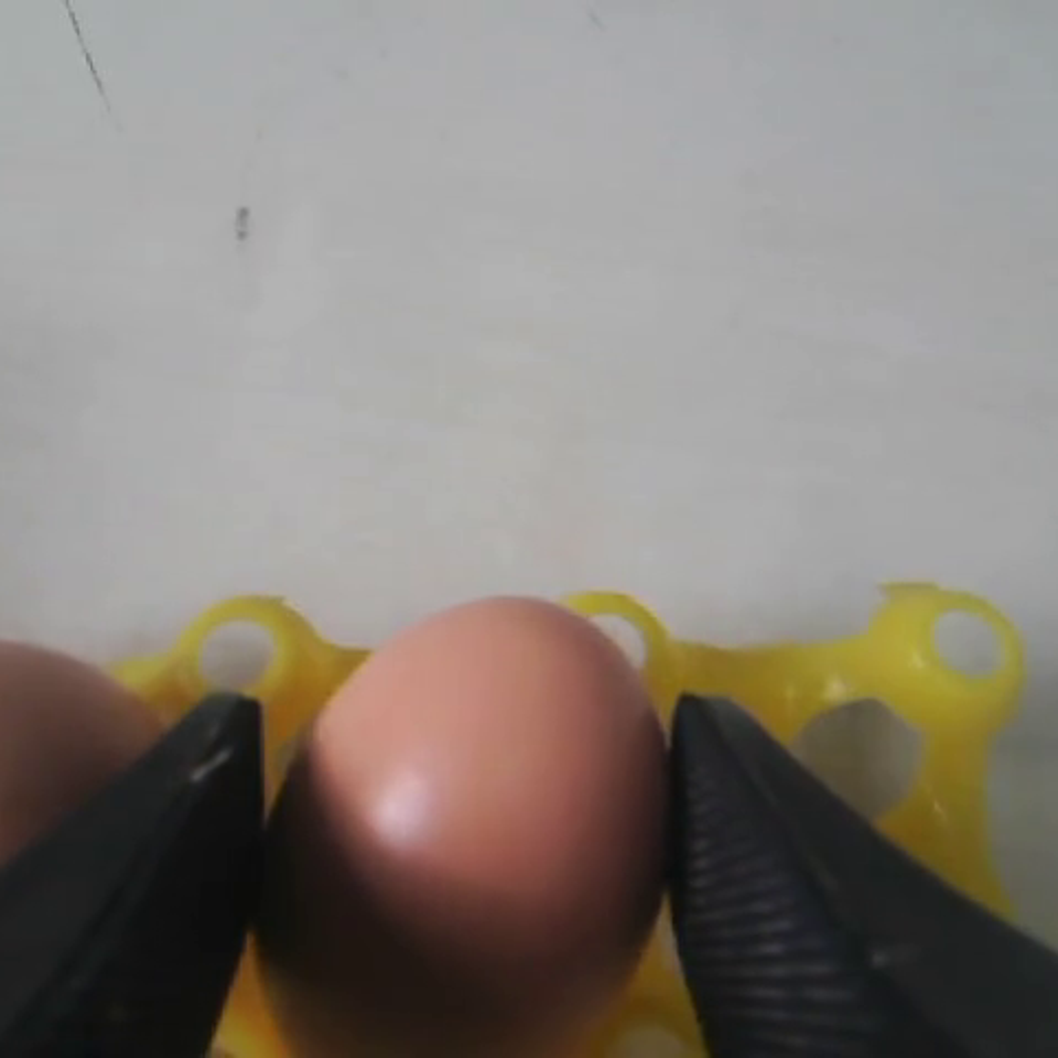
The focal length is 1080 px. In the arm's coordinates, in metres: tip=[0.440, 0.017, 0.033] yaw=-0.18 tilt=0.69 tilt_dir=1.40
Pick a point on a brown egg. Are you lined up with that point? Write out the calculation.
Brown egg: at (470, 818)
Where the gripper would land if lowered straight down: (472, 770)
Gap right in the image ≈ -0.001 m
Gap up in the image ≈ -0.005 m
Image right, in the arm's axes = (cos(yaw), sin(yaw)) = (cos(-0.18), sin(-0.18)) = (0.984, -0.179)
Image up, in the arm's axes = (-sin(yaw), cos(yaw)) = (0.179, 0.984)
Move = gap right × image right + gap up × image up = -0.001 × (0.984, -0.179) + (-0.005) × (0.179, 0.984) = (-0.002, -0.005) m
New position = tip + move = (0.440, 0.017) + (-0.002, -0.005) = (0.438, 0.012) m
Length of the move = √((-0.002)² + (-0.005)²) = 0.005 m
Lined up (within 0.02 m)? 0.005 < 0.02, so yes
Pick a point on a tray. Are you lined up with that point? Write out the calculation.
Tray: at (922, 664)
Where the gripper would land if lowered straight down: (472, 770)
Gap right in the image ≈ 0.068 m
Gap up in the image ≈ 0.021 m
Image right, in the arm's axes = (cos(yaw), sin(yaw)) = (cos(-0.18), sin(-0.18)) = (0.984, -0.179)
Image up, in the arm's axes = (-sin(yaw), cos(yaw)) = (0.179, 0.984)
Move = gap right × image right + gap up × image up = 0.068 × (0.984, -0.179) + 0.021 × (0.179, 0.984) = (0.071, 0.008) m
New position = tip + move = (0.440, 0.017) + (0.071, 0.008) = (0.511, 0.025) m
Length of the move = √(0.071² + 0.008²) = 0.071 m
Lined up (within 0.02 m)? 0.071 ≥ 0.02, so no
